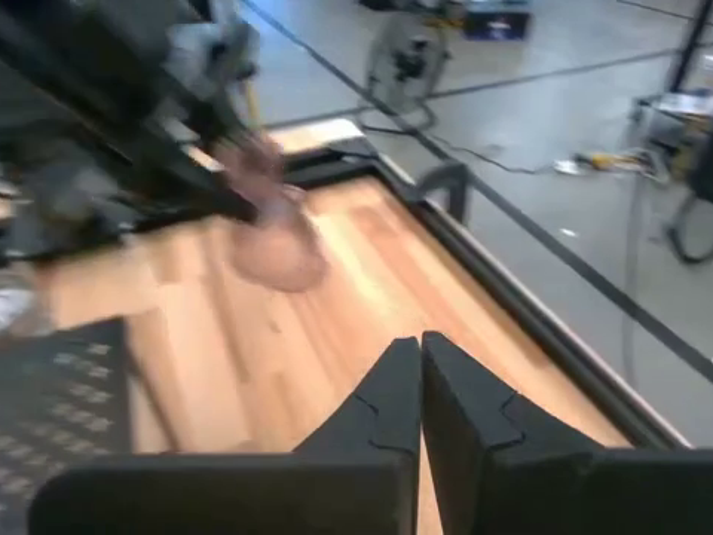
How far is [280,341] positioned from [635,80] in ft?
12.207

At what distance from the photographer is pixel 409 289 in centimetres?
48.8

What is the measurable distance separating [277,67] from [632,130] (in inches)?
96.74

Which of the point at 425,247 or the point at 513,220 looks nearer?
the point at 425,247

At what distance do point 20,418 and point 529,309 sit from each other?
0.385 metres

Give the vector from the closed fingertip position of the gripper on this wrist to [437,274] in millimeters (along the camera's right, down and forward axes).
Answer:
(71, -12, 396)

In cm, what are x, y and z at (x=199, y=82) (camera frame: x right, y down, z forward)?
(-9.6, -11.3, 29.8)

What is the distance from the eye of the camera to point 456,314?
18.15 inches

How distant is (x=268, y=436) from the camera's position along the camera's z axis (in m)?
0.367

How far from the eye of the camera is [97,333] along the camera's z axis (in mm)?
265

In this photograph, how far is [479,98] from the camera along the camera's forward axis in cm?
310.2

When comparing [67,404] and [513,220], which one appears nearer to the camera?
[67,404]

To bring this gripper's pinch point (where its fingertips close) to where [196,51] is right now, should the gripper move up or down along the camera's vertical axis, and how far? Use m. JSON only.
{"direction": "up", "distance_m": 0.153}

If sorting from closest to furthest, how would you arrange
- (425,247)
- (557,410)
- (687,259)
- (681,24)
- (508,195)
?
1. (557,410)
2. (425,247)
3. (687,259)
4. (508,195)
5. (681,24)

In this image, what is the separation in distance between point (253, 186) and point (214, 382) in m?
0.184

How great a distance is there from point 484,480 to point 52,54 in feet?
0.948

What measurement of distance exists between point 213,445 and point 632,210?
7.235 ft

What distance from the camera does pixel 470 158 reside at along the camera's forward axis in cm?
248.5

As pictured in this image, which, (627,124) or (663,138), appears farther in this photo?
(627,124)

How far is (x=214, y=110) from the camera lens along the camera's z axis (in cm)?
30.1

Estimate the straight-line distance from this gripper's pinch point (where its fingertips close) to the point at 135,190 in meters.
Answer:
0.238

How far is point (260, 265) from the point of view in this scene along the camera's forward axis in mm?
348

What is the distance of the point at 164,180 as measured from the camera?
11.28 inches

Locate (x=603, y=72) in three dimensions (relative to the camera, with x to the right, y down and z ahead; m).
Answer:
(1.794, -1.417, 3.401)

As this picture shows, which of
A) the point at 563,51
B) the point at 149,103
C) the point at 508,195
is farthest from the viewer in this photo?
the point at 563,51

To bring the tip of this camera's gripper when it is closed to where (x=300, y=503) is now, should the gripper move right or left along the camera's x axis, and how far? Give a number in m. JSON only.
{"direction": "left", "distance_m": 0.019}

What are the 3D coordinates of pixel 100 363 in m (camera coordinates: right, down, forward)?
(-0.131, 0.049, 0.249)
